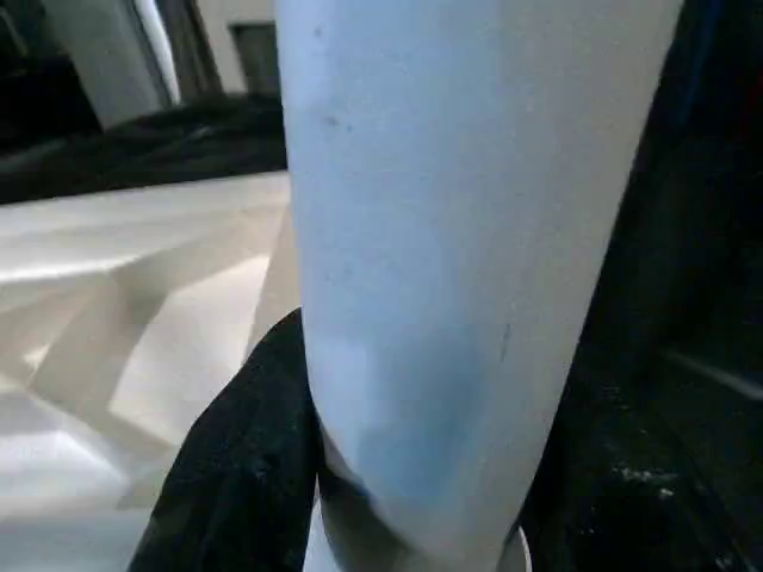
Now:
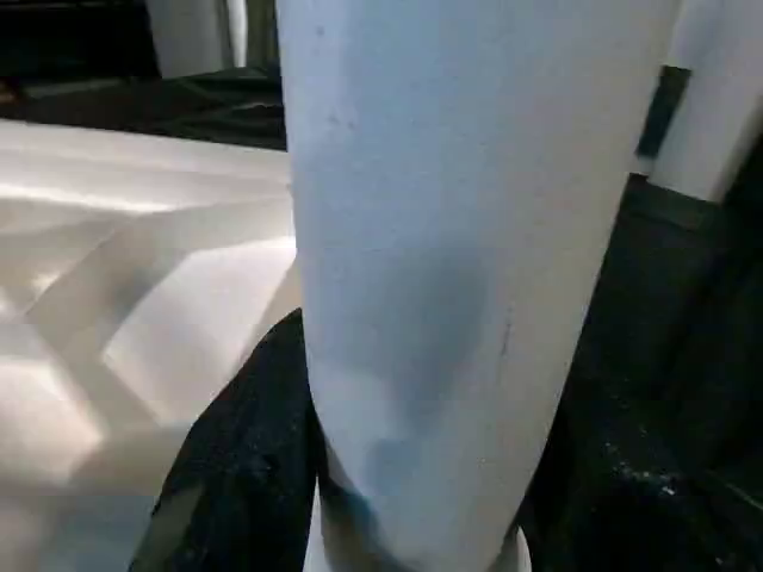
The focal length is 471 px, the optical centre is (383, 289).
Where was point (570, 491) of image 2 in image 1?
on the gripper
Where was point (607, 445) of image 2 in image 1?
on the gripper
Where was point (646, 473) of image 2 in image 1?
on the gripper
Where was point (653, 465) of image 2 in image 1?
on the gripper
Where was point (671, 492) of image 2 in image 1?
on the gripper
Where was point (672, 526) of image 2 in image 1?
on the gripper
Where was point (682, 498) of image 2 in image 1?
on the gripper
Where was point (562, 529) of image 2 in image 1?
on the gripper
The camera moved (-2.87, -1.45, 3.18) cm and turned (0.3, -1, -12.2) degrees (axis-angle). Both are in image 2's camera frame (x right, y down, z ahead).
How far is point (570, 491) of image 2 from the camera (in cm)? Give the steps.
Match in image 1: it moves with the camera, so can't triangulate
Depth by eye ≈ 6.8 cm
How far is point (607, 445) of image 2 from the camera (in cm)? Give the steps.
Match in image 1: it moves with the camera, so can't triangulate
Depth by eye ≈ 6.3 cm
